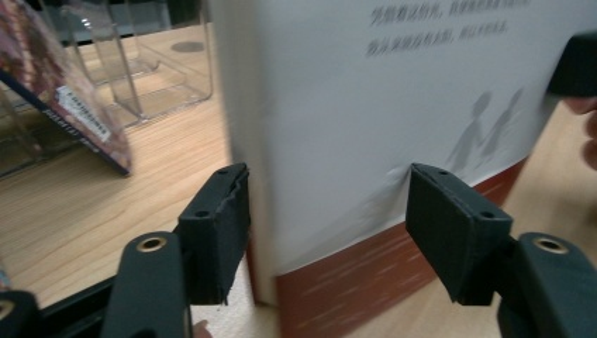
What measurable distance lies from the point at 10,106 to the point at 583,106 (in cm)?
35.7

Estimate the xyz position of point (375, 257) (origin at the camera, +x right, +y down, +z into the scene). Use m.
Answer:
(0.032, 0.037, 0.129)

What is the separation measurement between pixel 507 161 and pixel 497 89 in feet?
0.141

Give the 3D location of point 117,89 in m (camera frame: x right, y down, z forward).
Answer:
(-0.165, -0.073, 0.275)

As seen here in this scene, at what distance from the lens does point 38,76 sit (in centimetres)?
17.3

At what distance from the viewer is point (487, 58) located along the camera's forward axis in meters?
0.102

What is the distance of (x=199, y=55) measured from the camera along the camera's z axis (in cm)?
30.5

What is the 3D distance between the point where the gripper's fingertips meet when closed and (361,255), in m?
0.033

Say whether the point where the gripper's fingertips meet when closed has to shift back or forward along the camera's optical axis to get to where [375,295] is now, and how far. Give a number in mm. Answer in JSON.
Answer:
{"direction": "forward", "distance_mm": 33}

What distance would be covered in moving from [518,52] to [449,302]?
0.130 m

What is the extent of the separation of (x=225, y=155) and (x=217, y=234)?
0.632 feet

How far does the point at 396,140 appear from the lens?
3.88 inches

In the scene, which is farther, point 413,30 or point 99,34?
point 99,34

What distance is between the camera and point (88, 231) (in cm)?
18.6

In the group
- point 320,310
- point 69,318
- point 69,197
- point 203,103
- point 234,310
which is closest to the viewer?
point 69,318

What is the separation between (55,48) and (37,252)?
172 millimetres

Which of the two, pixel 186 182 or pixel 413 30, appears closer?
pixel 413 30

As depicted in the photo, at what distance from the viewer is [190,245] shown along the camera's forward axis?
6.9 cm

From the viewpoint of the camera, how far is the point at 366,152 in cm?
9.6

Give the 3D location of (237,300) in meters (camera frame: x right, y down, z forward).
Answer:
(-0.033, 0.069, 0.161)

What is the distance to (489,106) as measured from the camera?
115mm

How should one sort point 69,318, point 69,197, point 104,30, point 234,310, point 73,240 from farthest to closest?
point 104,30 > point 69,197 > point 73,240 > point 234,310 > point 69,318

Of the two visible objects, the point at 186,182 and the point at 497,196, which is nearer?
the point at 497,196

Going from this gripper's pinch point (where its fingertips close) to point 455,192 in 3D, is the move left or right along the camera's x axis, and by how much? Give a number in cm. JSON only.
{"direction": "right", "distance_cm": 2.9}

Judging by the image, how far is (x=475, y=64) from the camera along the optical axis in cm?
10.0

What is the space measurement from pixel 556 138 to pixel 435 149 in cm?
31.3

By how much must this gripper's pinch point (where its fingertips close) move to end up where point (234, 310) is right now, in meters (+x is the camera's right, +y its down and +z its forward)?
(-0.043, 0.065, 0.043)
